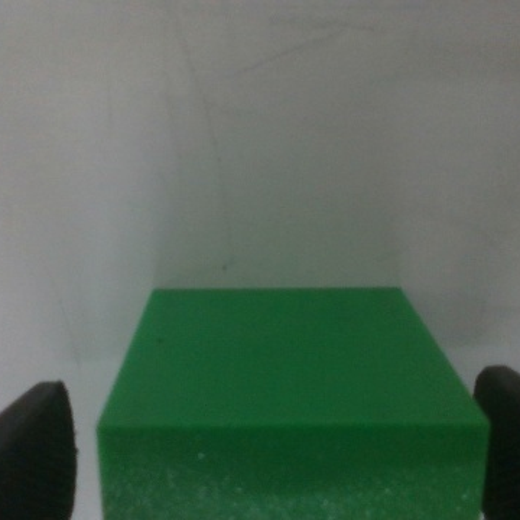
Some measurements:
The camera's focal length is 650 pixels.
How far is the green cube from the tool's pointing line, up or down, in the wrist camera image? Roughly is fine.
Up by 2 centimeters
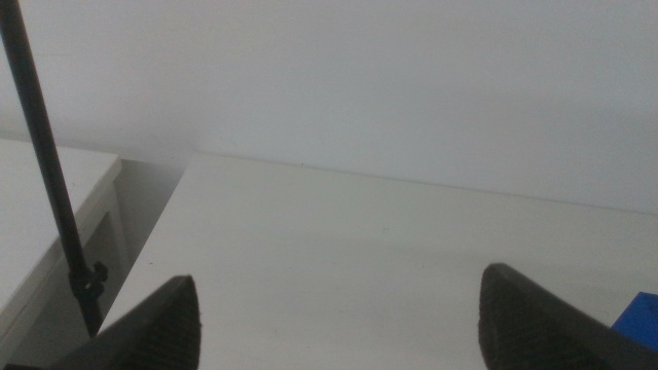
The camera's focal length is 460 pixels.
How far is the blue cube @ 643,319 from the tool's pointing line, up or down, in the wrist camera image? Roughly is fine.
Down by 17 centimeters
